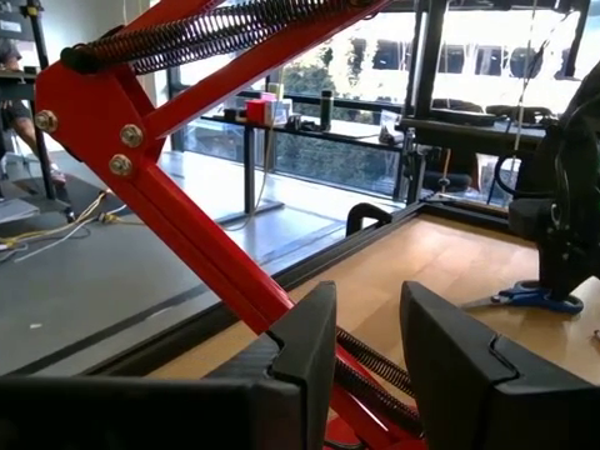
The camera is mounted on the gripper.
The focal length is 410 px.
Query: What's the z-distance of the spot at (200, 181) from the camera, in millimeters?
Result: ~4013 millimeters
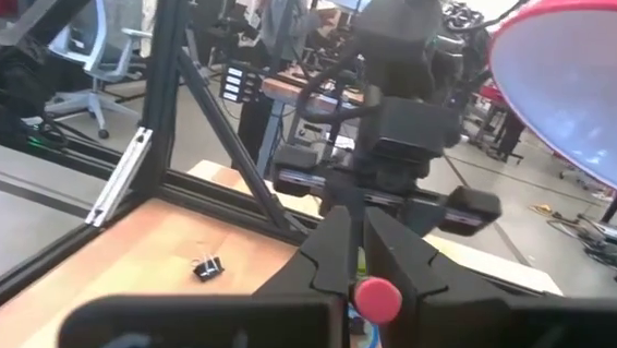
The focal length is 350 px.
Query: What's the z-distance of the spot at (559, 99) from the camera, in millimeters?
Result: ~156 millimeters
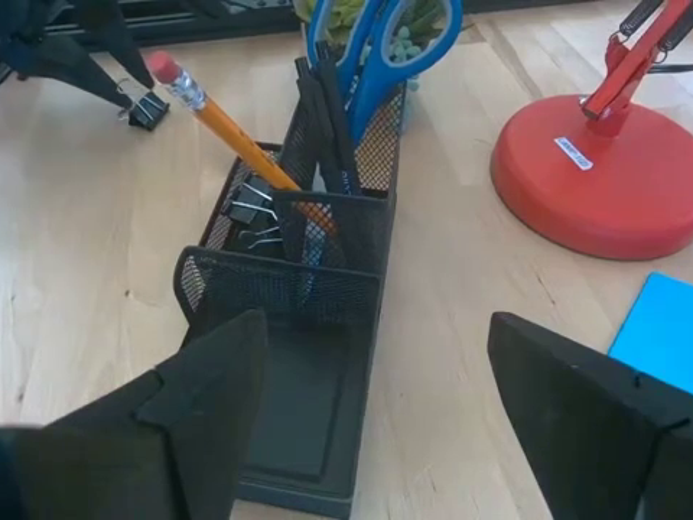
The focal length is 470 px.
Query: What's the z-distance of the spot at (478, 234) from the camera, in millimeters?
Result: ~318 millimeters
